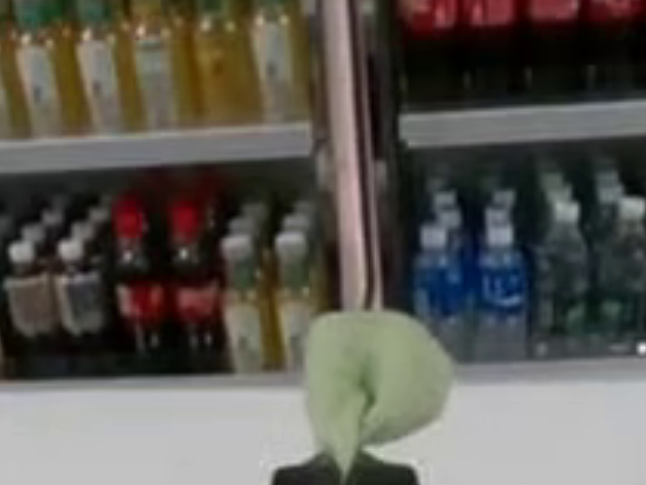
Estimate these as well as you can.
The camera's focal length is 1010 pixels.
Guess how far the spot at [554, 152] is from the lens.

1432 millimetres

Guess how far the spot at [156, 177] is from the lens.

1481 millimetres

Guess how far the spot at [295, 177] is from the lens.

1459 millimetres

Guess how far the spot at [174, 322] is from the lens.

1346 millimetres

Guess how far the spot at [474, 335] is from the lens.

1284 millimetres

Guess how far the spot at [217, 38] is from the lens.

1239 millimetres

